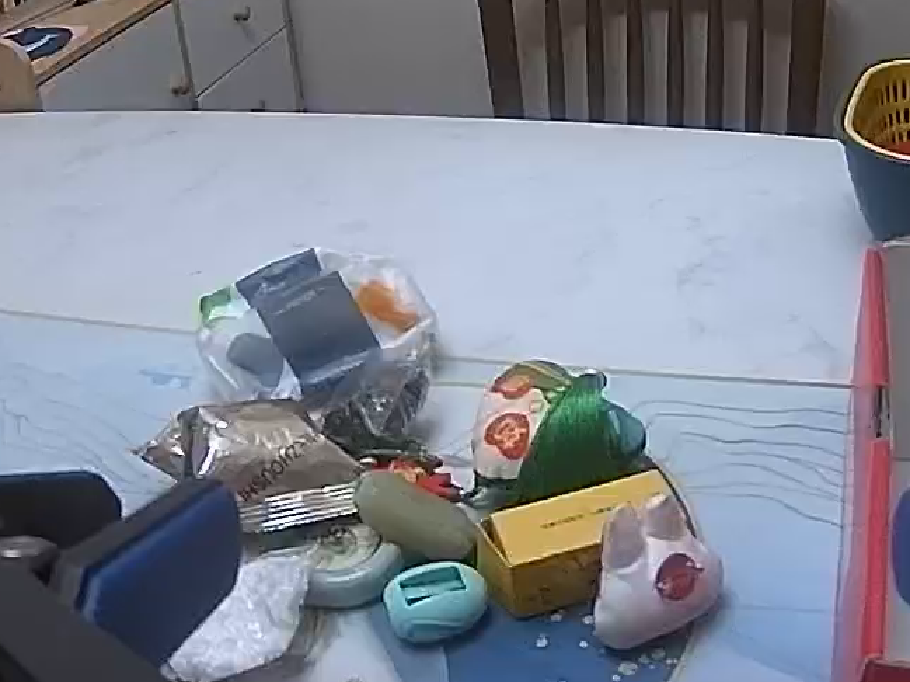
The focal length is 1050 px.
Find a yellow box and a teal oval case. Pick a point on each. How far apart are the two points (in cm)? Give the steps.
Yellow box: pixel (537, 552), depth ≈ 38.0 cm
Teal oval case: pixel (436, 602), depth ≈ 37.3 cm
Difference in the image plane ≈ 4.2 cm
Depth difference = 38.0 − 37.3 = 0.7 cm
Distance = √(difference in the image plane² + depth difference²) = √(4.2² + 0.7²) = 4.3 cm
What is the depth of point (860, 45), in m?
1.41
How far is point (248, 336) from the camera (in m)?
0.50
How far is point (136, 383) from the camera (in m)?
0.54
